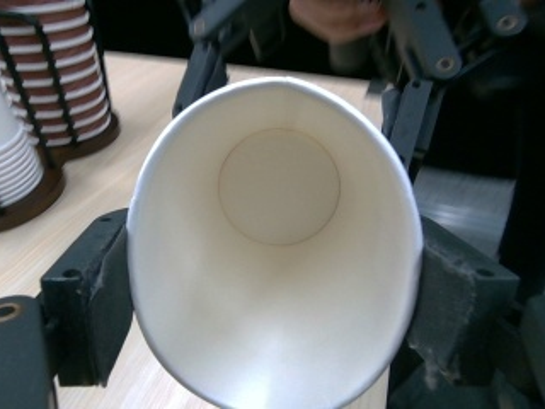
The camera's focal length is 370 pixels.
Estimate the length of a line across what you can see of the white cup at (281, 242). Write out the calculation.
Physical size ≈ 6.3 cm
Endpoints: (130, 242), (421, 242)
Size in the image = 421 - 130 = 291 px
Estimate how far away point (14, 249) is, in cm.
26.5
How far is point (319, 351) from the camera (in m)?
0.091
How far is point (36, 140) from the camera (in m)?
0.322
